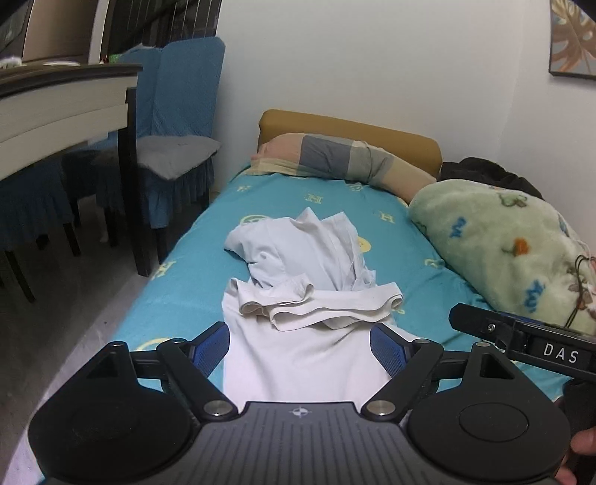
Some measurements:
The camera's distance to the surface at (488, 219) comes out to 47.2 centimeters.
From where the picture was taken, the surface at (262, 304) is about 31.3 centimeters away.
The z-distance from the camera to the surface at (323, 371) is 27.3 centimeters.
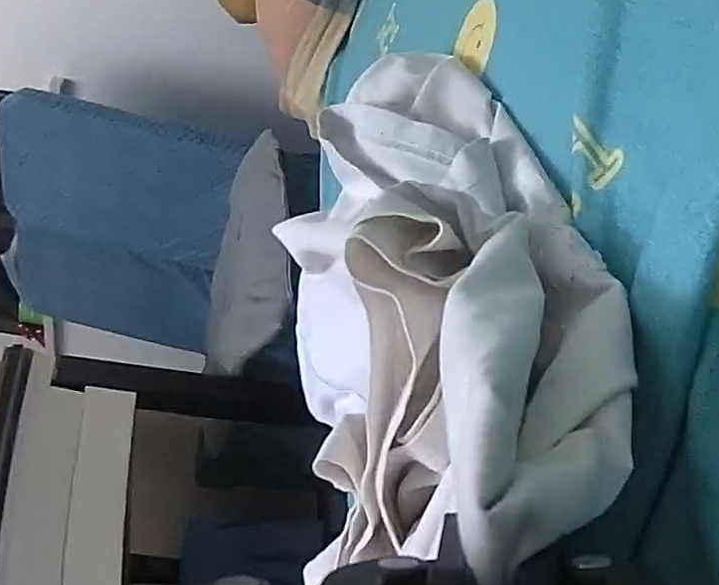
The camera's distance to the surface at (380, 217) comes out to 22.0 centimeters.
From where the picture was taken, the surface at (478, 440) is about 13.1 centimeters away.
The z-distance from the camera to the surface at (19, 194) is 133.8 centimeters.
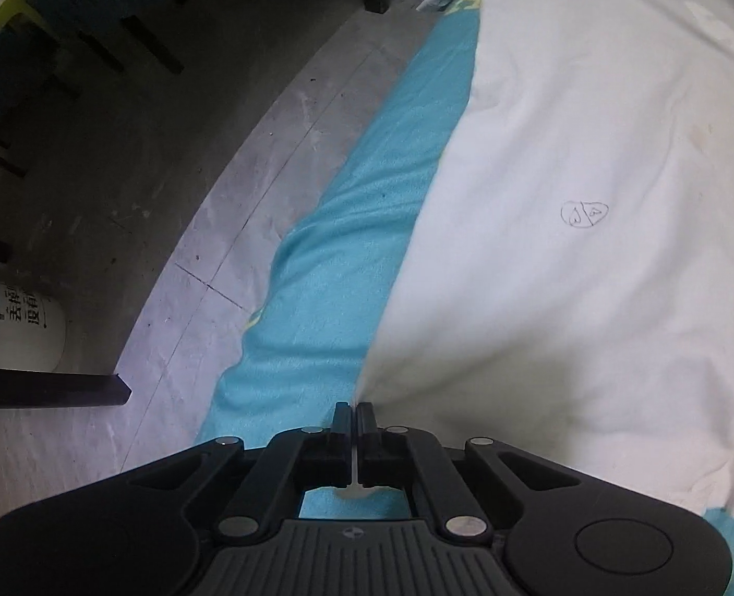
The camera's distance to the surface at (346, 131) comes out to 77.5 centimeters.
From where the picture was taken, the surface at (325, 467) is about 10.1 centimeters away.
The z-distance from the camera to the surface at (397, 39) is 81.3 centimeters.
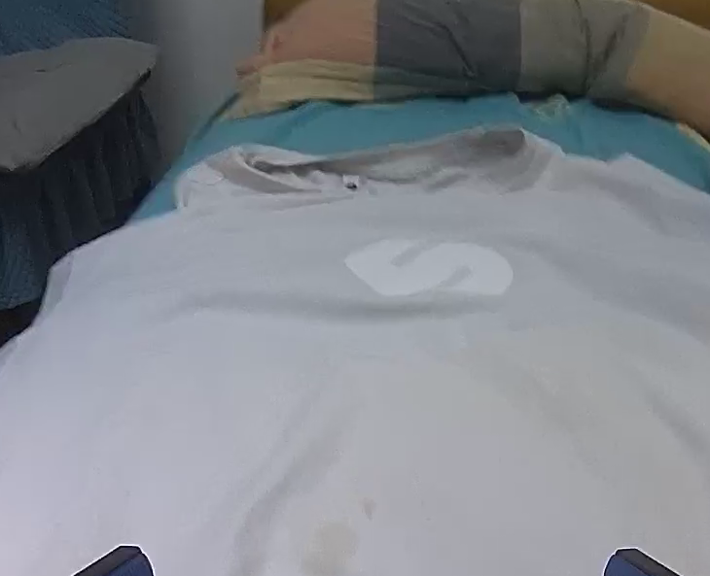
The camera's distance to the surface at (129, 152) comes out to 108.9 centimeters.
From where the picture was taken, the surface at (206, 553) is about 26.4 centimeters away.
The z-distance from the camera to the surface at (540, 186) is 52.4 centimeters.
